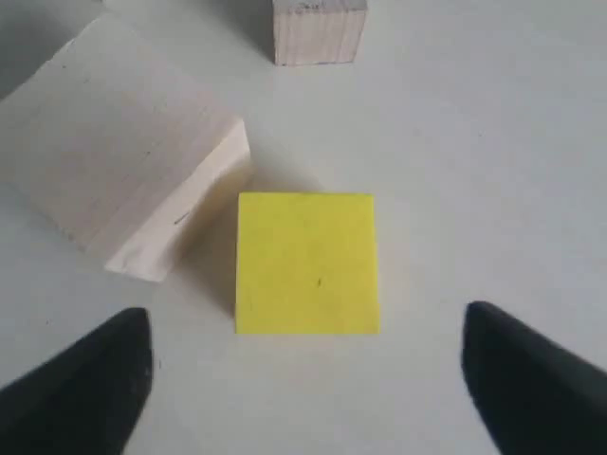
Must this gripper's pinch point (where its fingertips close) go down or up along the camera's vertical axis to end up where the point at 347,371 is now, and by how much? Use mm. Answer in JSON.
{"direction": "down", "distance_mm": 53}

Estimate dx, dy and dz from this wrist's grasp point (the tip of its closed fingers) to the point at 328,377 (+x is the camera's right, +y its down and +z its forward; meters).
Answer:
(0.013, 0.056, 0.131)

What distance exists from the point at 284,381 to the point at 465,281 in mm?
115

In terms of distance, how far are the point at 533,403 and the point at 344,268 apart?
0.119 meters

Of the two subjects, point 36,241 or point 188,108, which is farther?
point 36,241

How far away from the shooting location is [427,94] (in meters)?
0.292

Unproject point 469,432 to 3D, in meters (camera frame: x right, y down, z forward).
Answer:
(0.087, 0.116, 0.245)

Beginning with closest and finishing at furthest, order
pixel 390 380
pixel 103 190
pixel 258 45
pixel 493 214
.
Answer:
pixel 103 190
pixel 390 380
pixel 493 214
pixel 258 45

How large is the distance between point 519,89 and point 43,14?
303mm

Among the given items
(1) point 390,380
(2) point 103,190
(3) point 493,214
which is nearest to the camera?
(2) point 103,190

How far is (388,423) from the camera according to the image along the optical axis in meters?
0.246

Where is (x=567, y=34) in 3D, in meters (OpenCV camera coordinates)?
(0.172, -0.113, 0.304)

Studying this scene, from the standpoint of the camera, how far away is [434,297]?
262 millimetres

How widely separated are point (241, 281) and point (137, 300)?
0.292 ft

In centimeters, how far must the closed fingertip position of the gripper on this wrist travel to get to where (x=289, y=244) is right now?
8.8

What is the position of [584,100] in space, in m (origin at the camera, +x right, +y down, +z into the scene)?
(0.176, -0.068, 0.293)

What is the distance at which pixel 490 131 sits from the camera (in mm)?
287

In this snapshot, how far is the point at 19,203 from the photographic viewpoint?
272 mm

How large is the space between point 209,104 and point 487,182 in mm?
172

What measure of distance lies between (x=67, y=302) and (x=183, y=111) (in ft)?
0.447

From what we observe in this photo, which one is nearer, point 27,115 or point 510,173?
point 27,115

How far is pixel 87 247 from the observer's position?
0.606ft

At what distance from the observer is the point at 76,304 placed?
0.259 meters

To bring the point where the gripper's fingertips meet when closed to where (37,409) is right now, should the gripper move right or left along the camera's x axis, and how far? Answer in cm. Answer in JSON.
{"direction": "left", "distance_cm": 4.3}

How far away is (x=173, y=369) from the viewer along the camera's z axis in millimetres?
251

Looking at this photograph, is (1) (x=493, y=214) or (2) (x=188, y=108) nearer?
(2) (x=188, y=108)

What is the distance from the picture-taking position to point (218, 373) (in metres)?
0.251
